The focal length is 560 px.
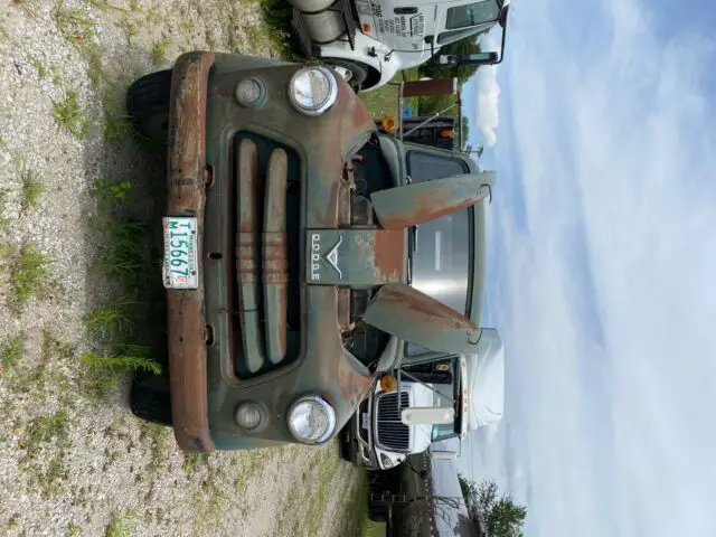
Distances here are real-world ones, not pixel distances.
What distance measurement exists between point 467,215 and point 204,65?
6.45ft

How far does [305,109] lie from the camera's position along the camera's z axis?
3.06 metres

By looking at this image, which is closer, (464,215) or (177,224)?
(177,224)

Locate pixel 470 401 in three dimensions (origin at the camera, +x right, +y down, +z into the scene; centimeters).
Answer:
(163, 193, 815)

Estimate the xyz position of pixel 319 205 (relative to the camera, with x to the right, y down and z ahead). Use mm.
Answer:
(-211, -345, 3061)

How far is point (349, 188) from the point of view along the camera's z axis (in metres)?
3.26

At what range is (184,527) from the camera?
14.1ft

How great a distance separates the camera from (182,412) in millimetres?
3025

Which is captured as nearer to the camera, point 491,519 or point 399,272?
point 399,272

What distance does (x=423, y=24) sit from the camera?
6.19m

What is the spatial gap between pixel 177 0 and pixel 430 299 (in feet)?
10.3

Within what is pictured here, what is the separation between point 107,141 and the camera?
346 cm

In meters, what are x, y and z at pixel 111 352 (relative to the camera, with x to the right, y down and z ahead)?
(-1.50, 0.51, 3.42)

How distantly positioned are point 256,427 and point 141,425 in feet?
4.02

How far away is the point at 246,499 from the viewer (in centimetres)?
539

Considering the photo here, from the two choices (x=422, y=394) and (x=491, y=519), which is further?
(x=491, y=519)

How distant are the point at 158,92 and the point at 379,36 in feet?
12.6

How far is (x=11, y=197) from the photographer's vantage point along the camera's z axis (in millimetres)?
2777

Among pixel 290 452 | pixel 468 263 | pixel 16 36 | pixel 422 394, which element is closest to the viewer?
pixel 16 36

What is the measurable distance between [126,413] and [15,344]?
1.07 m

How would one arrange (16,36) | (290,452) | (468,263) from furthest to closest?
(290,452), (468,263), (16,36)

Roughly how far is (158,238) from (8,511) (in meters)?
1.64

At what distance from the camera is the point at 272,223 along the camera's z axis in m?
2.99
